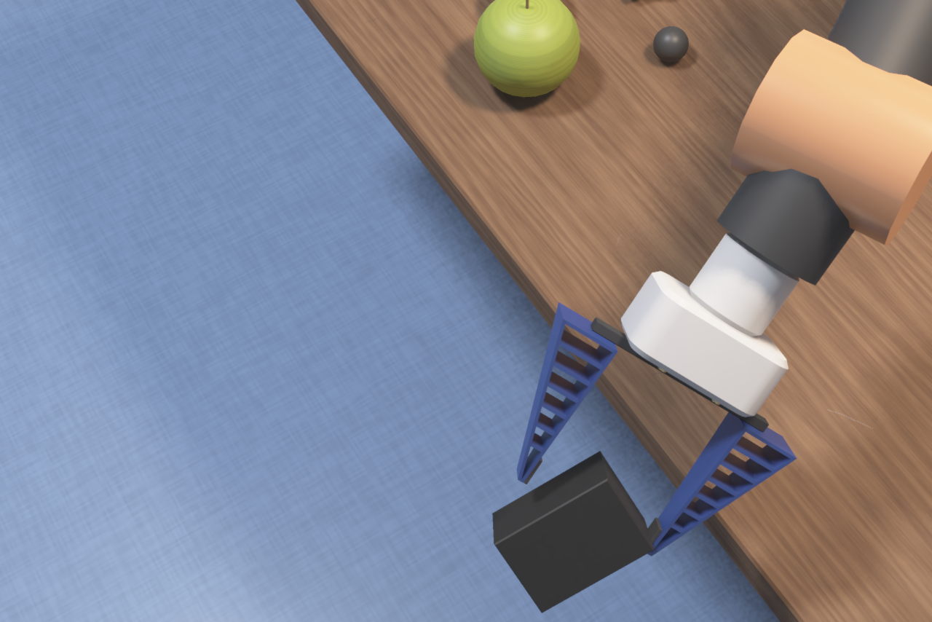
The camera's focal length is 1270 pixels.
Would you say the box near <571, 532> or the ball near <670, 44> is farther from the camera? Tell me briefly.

For the box near <571, 532> versus the ball near <670, 44>, the deeper object is the ball.

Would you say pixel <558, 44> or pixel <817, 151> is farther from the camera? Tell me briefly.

For pixel <558, 44> versus pixel <817, 151>, the deeper object is pixel <558, 44>.

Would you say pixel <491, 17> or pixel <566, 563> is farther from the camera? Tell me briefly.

For pixel <491, 17> versus pixel <566, 563>, the deeper object is pixel <491, 17>.

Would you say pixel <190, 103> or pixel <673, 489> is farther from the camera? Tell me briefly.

For pixel <190, 103> versus pixel <673, 489>, the deeper object is pixel <190, 103>.

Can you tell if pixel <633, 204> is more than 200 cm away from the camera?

No

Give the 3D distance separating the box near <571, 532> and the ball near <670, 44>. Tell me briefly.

Measured point to point, the box near <571, 532> and the ball near <670, 44> are 44.6 cm apart.

